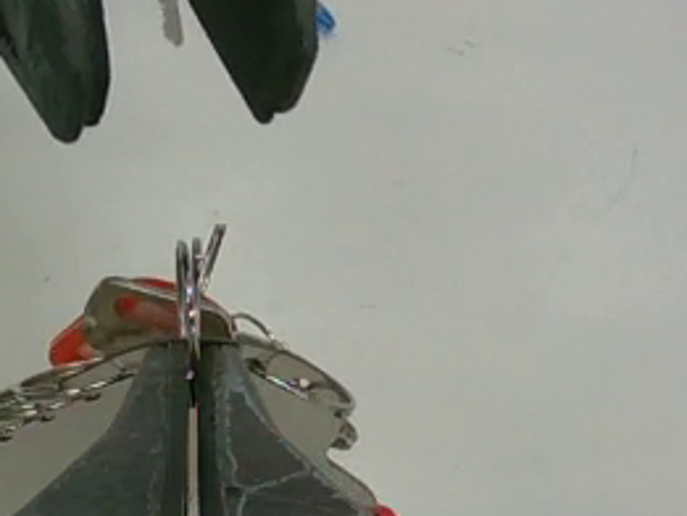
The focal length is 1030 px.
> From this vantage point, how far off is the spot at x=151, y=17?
The spot at x=151, y=17 sits about 42.8 centimeters away.
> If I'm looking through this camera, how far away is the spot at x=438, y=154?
Approximately 48.9 centimeters.
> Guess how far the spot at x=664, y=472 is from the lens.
Around 46.2 centimeters.
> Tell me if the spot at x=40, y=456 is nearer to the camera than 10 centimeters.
nope
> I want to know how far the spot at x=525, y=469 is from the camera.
The spot at x=525, y=469 sits about 41.6 centimeters away.
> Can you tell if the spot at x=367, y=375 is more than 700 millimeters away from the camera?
nope
